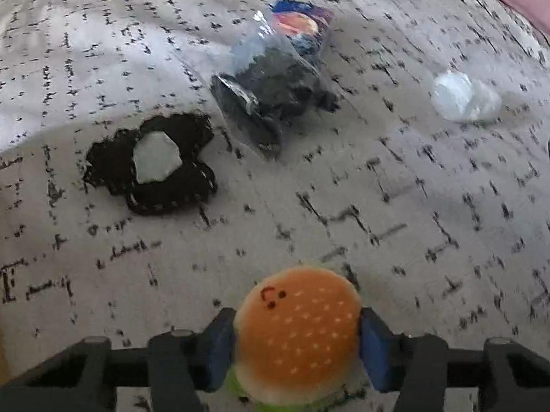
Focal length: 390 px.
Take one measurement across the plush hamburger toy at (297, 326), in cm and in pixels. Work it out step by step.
Real size ≈ 5.3 cm
Edges: (293, 408), (300, 266)
Size in pixels = √((300 − 293)² + (408 − 266)²) = 142 px
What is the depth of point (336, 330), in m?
0.132
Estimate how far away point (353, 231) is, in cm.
19.6
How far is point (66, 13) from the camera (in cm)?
30.2
